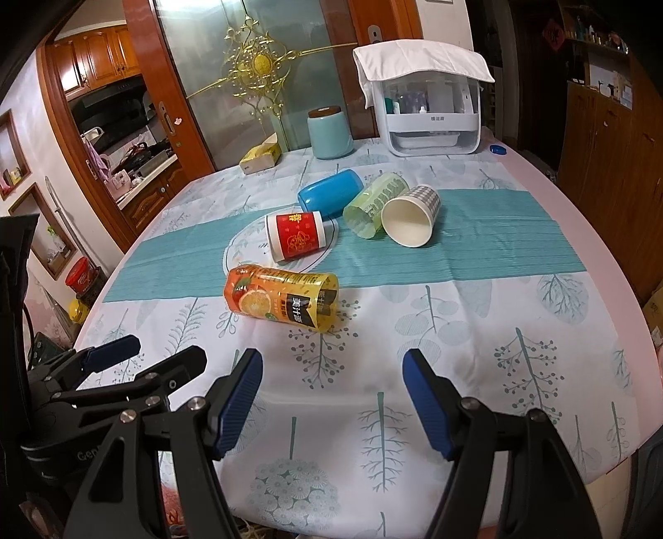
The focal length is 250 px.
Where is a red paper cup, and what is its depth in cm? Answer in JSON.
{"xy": [293, 234], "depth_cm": 32.9}
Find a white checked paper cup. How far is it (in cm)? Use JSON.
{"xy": [410, 214], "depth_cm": 31.0}
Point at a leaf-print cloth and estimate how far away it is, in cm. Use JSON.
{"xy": [519, 343], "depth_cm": 21.1}
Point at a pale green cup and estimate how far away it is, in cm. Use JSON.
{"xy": [362, 214], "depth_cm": 32.9}
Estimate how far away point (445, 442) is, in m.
0.066
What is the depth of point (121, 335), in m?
0.342
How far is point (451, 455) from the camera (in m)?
0.061
